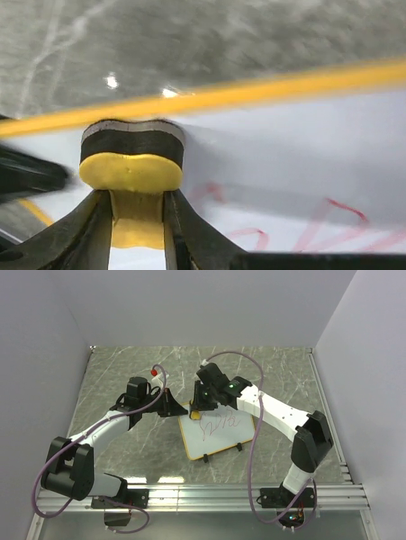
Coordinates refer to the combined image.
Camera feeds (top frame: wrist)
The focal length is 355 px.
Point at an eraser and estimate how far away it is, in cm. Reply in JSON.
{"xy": [131, 159], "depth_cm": 11.9}
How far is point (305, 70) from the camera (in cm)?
24.0
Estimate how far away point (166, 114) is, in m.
0.121
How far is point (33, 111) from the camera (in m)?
0.365
